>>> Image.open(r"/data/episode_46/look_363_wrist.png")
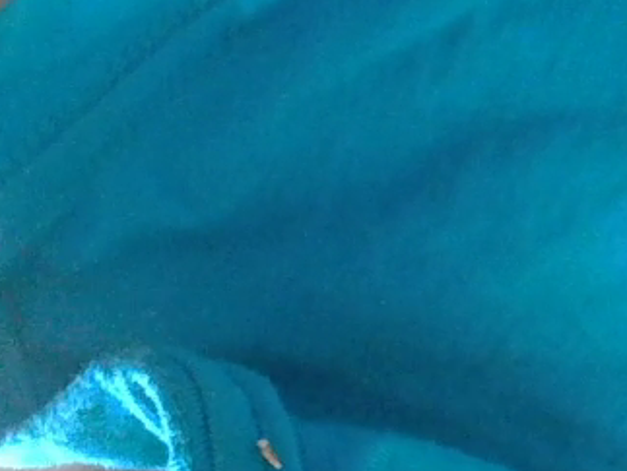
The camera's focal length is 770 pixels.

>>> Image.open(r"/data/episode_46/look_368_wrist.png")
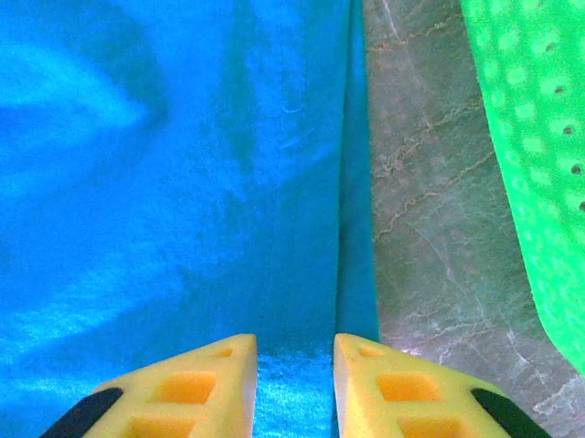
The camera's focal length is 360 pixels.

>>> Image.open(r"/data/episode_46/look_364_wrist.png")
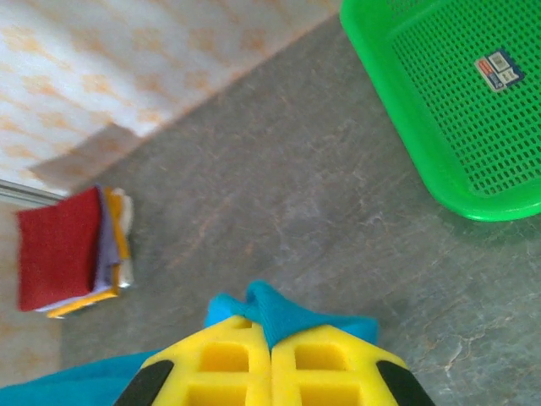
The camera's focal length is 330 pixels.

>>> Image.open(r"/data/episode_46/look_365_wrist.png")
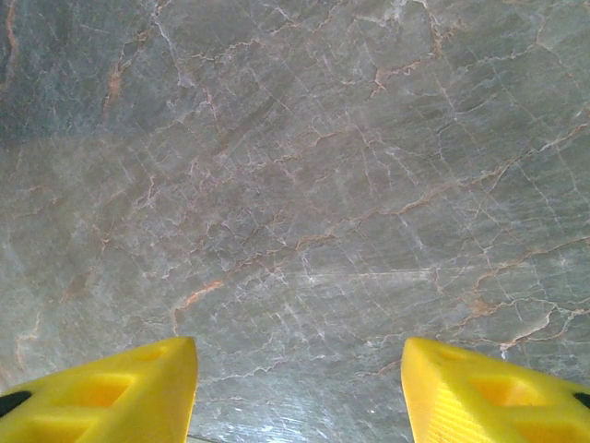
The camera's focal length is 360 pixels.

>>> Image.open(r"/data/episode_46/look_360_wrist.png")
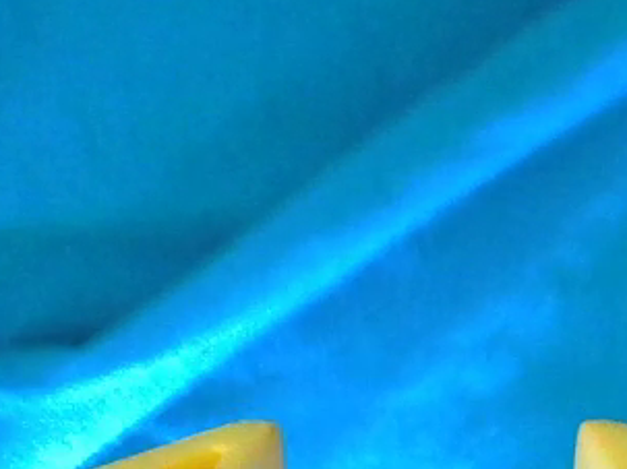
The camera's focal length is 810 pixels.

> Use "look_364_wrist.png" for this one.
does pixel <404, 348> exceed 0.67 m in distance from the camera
no
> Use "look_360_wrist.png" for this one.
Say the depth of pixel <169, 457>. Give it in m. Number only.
0.085
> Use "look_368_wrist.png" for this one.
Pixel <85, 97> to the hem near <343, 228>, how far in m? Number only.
0.082
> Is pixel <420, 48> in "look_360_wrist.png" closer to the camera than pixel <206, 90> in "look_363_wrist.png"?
no
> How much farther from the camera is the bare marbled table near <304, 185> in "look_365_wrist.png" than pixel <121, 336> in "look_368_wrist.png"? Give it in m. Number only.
0.115
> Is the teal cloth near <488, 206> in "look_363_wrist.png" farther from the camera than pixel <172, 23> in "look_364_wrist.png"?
no
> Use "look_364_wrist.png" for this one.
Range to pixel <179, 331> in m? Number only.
0.569
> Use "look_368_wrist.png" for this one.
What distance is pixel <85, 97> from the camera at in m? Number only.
0.098
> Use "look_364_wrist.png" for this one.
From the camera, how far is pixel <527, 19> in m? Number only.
0.407
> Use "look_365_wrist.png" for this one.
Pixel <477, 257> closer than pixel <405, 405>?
yes
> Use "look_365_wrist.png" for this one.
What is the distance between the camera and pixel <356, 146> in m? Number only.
0.200
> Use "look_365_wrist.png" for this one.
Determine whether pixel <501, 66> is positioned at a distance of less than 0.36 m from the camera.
yes
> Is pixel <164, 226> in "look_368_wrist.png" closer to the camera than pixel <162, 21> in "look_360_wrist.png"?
yes
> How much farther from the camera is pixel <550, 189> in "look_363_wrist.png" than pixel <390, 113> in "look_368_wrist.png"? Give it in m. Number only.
0.021
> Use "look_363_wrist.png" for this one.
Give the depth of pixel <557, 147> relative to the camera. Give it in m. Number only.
0.122
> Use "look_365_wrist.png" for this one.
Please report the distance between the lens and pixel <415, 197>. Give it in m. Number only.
0.197
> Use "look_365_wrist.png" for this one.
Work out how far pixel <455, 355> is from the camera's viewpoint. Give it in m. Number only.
0.079
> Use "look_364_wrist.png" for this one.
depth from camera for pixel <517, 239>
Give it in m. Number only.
0.359
